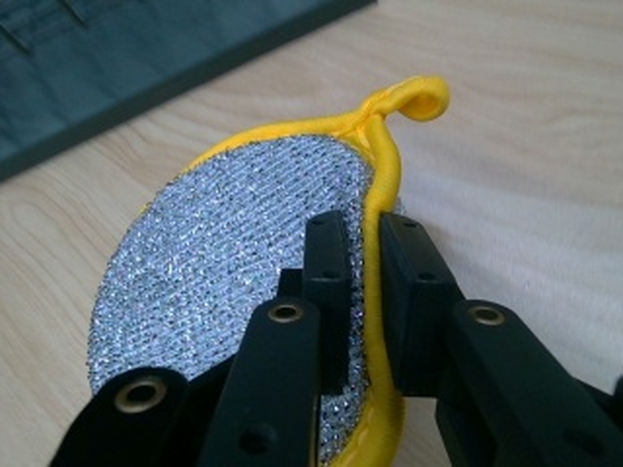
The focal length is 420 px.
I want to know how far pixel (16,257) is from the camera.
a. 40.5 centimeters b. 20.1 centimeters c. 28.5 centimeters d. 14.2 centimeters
b.
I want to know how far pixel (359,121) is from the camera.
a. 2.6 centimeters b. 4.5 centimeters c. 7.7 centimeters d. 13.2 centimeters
d.
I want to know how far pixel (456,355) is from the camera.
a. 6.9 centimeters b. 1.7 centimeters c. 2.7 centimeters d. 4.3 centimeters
a.
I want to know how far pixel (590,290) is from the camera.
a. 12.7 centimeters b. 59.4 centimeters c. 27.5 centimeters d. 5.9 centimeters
a.
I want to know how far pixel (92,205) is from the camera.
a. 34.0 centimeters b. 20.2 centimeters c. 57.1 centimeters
b.
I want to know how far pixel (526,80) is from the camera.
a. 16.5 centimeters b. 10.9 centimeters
a.
